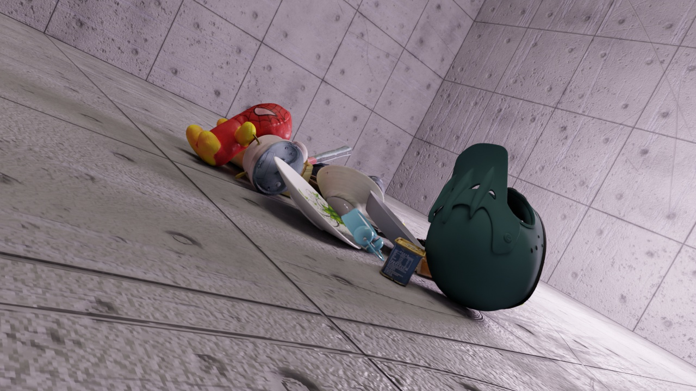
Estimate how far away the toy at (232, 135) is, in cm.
103.3
